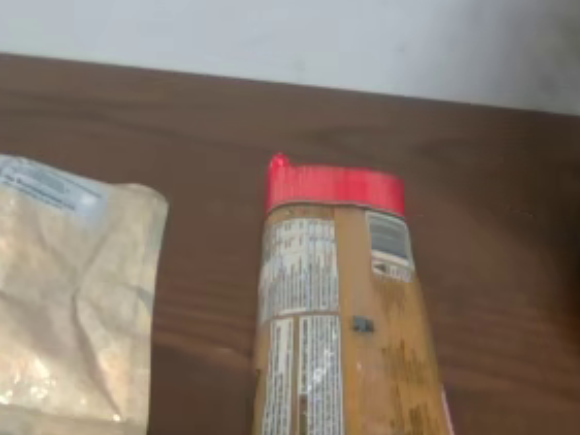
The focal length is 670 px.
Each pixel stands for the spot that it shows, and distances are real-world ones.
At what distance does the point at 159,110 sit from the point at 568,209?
327 millimetres

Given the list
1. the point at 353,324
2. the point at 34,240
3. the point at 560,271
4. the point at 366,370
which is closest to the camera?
the point at 366,370

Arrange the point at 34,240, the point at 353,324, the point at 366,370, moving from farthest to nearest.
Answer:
the point at 34,240 > the point at 353,324 > the point at 366,370

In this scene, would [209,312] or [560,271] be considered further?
[560,271]

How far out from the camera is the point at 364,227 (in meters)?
0.380

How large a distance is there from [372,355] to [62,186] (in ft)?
0.658

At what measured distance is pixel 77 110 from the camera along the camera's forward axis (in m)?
0.547

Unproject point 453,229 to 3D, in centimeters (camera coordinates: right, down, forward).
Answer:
(10.6, 0.8, 44.0)

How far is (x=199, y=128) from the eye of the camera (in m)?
0.534

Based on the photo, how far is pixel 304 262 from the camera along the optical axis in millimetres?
350

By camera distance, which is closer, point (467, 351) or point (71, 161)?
point (467, 351)

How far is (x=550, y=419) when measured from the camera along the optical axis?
0.315 metres

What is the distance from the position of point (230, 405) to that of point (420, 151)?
0.289 m

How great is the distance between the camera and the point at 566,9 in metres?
0.555

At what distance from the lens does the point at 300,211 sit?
15.33 inches

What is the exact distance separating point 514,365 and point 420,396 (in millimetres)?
80

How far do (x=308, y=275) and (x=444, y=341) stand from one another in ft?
0.267

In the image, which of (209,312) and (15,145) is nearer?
(209,312)

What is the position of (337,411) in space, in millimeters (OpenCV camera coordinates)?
(18, 76, 267)

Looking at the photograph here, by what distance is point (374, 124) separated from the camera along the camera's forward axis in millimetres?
562

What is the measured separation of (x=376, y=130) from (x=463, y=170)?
84 millimetres

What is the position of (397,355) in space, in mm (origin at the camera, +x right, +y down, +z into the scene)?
(48, 62, 304)

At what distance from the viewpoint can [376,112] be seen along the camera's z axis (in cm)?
58.2
